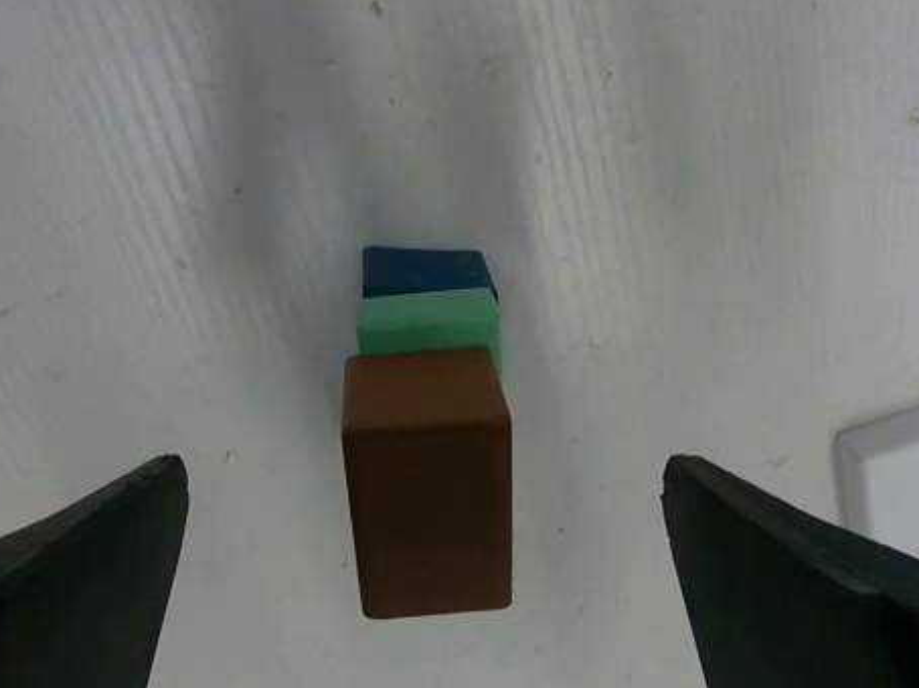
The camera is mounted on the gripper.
finger-to-pale block gap - 15.6 centimetres.
fingertips to the tower - 1.1 centimetres.
